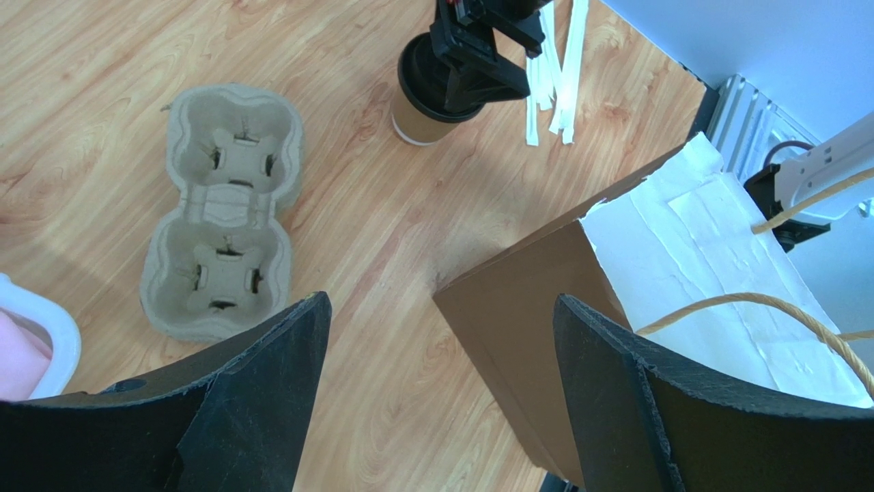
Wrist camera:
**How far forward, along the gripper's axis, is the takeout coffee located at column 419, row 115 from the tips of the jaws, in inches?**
10.8

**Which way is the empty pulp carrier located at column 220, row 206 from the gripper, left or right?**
left

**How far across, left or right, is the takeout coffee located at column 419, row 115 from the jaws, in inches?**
0.9 to the left

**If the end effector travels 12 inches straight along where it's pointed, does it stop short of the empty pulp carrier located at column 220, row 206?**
no

